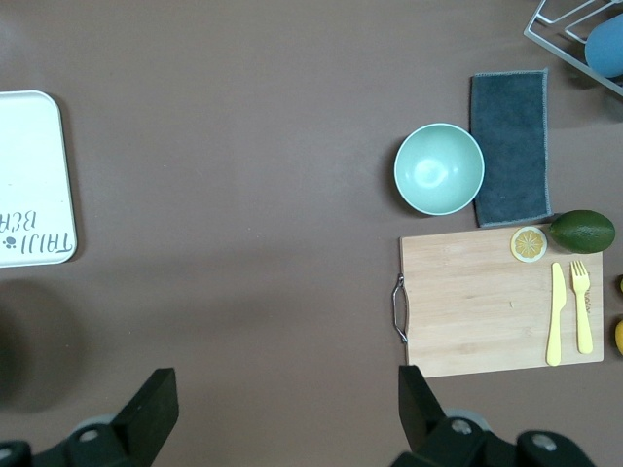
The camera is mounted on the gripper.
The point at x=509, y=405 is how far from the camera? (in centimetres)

63.2 cm

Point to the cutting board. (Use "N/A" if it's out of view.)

x=486, y=302

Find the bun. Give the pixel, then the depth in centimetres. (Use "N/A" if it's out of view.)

N/A

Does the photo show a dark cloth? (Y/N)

Y

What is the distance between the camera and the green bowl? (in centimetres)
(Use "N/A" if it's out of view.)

58.5 cm

